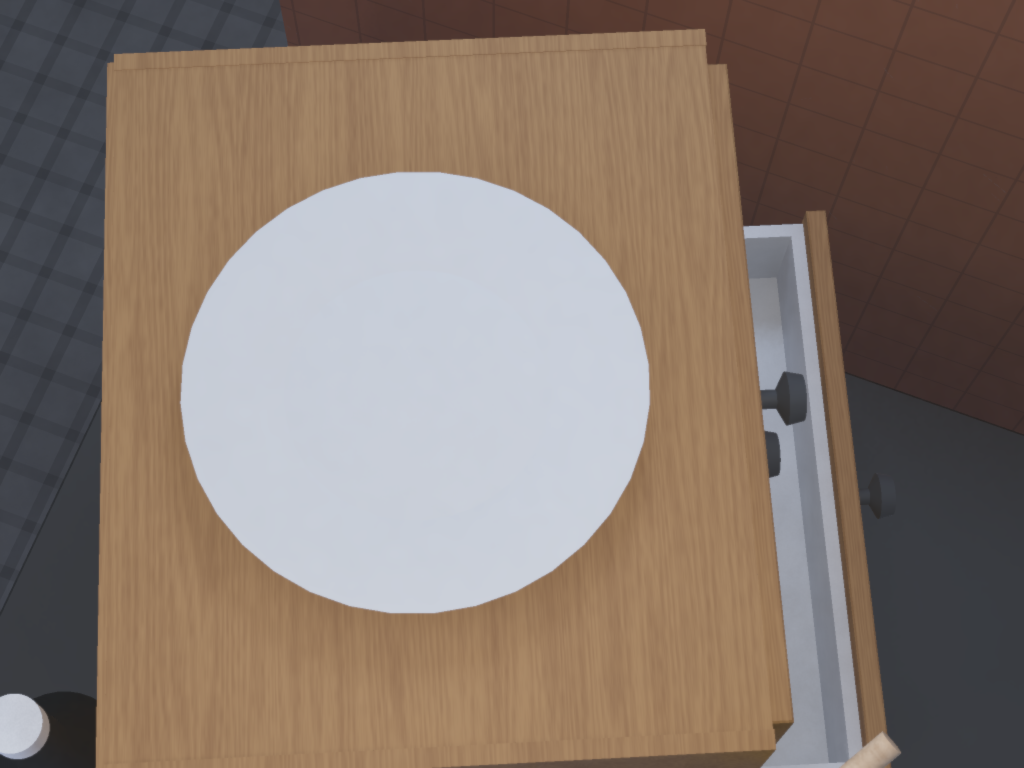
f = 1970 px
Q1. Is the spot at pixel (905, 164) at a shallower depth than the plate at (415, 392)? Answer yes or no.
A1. no

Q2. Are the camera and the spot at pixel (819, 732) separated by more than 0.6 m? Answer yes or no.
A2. yes

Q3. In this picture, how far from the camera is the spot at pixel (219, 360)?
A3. approximately 0.94 m

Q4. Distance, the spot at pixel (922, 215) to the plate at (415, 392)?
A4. approximately 0.59 m

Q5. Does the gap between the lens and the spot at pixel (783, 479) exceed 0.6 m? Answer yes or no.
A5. yes

